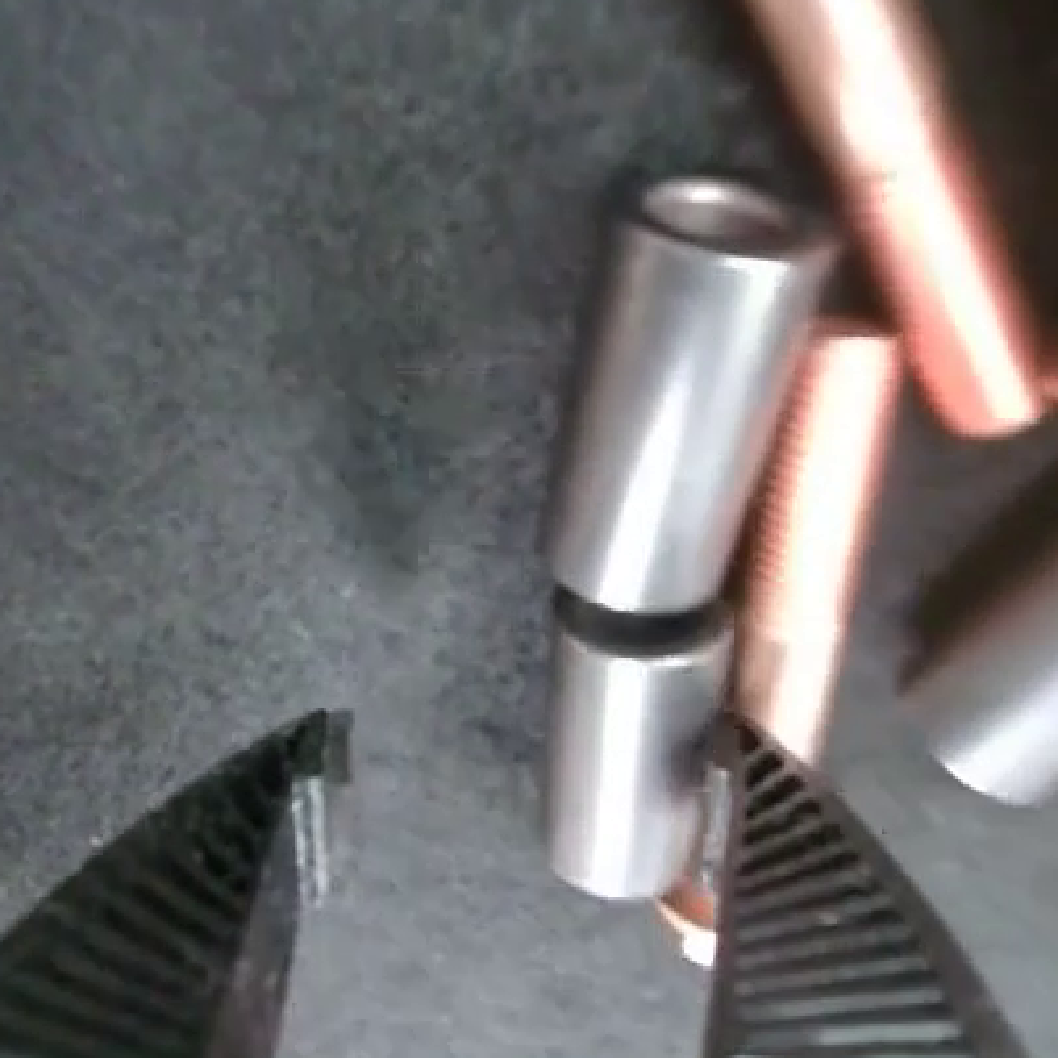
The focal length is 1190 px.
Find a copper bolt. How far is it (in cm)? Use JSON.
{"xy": [814, 517], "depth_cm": 11.7}
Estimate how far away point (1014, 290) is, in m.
0.107
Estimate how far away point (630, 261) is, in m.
0.103
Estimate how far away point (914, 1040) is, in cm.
8.5
